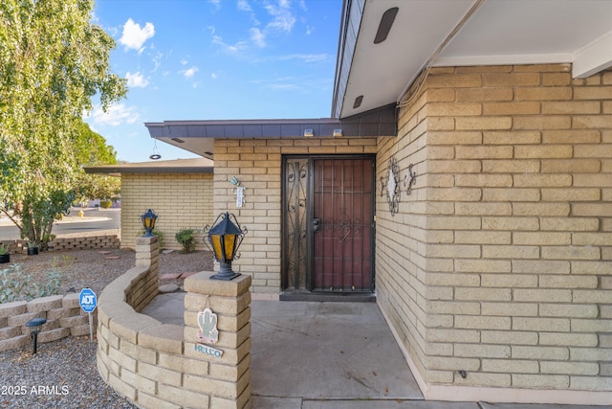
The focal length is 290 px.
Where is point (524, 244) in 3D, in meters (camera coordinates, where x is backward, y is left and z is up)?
(-2.27, -1.70, -0.31)

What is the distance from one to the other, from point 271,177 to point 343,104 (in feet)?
5.93

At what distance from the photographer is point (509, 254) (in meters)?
2.28

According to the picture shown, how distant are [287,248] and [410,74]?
121 inches

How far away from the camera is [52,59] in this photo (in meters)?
7.27

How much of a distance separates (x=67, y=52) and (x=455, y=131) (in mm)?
9902

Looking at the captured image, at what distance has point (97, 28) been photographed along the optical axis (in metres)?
9.25

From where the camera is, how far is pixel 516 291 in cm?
227

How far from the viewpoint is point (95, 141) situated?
21719mm

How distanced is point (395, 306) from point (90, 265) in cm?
709

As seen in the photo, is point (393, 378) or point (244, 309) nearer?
point (244, 309)

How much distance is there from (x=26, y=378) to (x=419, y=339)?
11.5ft

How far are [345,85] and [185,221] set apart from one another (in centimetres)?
756

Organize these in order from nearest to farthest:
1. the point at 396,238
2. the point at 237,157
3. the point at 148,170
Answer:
the point at 396,238
the point at 237,157
the point at 148,170

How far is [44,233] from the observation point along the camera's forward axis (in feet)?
28.2

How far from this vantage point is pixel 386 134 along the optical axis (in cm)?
339

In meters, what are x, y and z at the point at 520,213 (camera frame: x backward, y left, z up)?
(-2.28, -1.68, -0.07)

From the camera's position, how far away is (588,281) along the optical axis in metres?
2.22

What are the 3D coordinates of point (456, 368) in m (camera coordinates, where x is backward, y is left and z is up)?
(-2.30, -1.19, -1.29)

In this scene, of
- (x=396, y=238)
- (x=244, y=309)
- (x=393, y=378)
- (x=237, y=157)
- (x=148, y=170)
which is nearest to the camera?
(x=244, y=309)

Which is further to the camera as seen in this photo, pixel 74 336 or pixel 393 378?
pixel 74 336

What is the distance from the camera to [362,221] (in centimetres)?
459
